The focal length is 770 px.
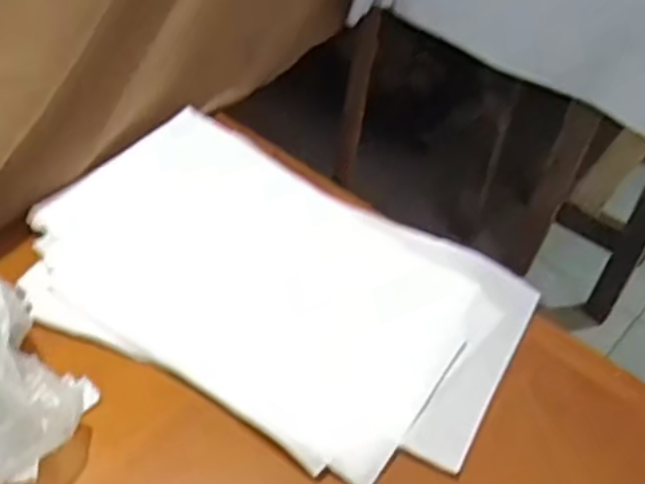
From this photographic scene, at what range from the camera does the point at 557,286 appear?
166.4 centimetres

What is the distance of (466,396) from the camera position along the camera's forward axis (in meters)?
0.645

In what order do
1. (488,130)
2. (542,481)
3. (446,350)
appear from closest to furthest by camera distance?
(542,481), (446,350), (488,130)

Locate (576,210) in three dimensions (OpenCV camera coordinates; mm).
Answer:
(481, -58, 1507)

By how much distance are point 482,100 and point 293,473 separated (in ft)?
3.867

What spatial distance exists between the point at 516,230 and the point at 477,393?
105.9 cm

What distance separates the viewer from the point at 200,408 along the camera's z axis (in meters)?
0.614

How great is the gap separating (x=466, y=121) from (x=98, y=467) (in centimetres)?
127.4

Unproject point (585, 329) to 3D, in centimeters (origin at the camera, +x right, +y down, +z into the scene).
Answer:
(55.6, 18.7, 166.1)

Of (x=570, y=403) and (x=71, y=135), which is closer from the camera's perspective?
(x=570, y=403)

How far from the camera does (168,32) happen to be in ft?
2.489

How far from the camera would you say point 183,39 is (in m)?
0.779

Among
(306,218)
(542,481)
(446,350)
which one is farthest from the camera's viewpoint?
(306,218)

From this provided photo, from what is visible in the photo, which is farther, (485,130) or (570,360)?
(485,130)

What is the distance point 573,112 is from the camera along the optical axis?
1.339 m

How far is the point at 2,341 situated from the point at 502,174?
1.229 meters

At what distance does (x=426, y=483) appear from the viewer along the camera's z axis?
1.969 feet

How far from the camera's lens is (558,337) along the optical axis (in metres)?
0.684

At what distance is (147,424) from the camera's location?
0.607m

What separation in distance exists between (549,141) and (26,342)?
3.440 ft

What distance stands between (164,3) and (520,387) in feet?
1.563

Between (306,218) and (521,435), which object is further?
(306,218)

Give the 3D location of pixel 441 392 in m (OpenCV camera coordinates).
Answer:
(0.099, 0.126, 0.642)
